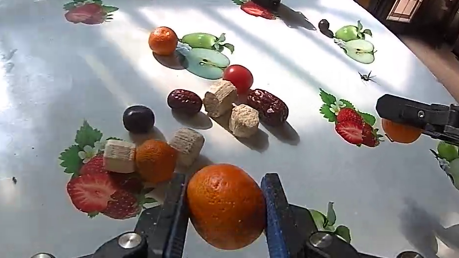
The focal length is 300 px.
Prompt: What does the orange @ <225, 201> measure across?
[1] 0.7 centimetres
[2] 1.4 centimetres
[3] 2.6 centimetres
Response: [3] 2.6 centimetres

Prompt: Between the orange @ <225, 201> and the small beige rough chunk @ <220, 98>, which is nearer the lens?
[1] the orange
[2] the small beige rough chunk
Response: [1] the orange

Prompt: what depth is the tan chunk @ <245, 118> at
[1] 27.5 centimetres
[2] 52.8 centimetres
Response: [1] 27.5 centimetres

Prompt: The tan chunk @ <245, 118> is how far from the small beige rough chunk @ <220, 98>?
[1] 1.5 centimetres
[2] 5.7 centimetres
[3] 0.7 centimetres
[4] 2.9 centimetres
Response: [4] 2.9 centimetres

